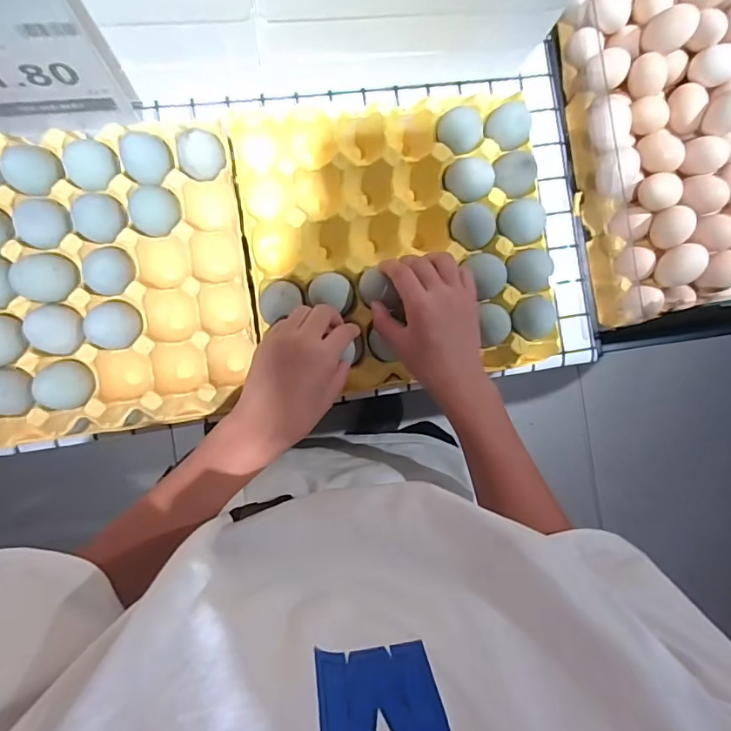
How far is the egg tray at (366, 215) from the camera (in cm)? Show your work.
Edge pixels: (248, 257), (551, 257)
Real size ≈ 30.1 cm
Apparent size = 551 - 248 = 303 px
Focal length ≈ 490 px
Distance from the camera = focal length × real size / apparent size = 490 × 30.1 / 303 = 48.7 cm
